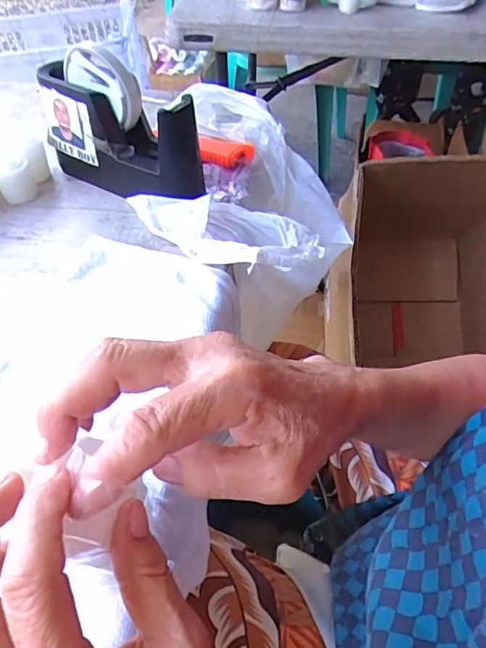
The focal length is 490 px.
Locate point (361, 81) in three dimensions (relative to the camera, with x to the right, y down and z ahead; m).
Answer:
(0.358, -0.733, 1.481)

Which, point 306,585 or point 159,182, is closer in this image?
point 306,585

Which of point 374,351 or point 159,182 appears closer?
point 159,182

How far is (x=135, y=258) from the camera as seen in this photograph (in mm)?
445

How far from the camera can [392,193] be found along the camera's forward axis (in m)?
0.734

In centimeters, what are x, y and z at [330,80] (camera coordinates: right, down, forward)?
(27.5, -76.5, 154.1)

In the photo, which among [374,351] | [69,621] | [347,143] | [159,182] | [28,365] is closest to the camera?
[69,621]

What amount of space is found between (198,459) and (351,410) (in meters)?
0.077

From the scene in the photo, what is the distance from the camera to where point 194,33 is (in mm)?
972

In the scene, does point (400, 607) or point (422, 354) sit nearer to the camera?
point (400, 607)

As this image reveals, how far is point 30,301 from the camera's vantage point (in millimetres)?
418

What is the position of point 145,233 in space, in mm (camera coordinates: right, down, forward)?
(-95, -88, 479)

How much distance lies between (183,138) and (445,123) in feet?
4.334

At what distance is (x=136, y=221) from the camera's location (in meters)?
0.494

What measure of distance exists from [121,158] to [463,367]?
37.2 cm

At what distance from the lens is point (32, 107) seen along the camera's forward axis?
2.370 ft

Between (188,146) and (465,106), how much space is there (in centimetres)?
130.1

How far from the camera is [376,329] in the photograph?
0.920m

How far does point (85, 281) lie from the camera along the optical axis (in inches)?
16.84

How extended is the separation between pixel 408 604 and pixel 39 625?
0.662ft

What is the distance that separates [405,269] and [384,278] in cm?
5.0

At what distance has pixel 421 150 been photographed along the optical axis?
1.342 m

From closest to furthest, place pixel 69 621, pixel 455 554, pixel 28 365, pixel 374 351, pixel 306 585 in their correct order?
1. pixel 69 621
2. pixel 455 554
3. pixel 28 365
4. pixel 306 585
5. pixel 374 351
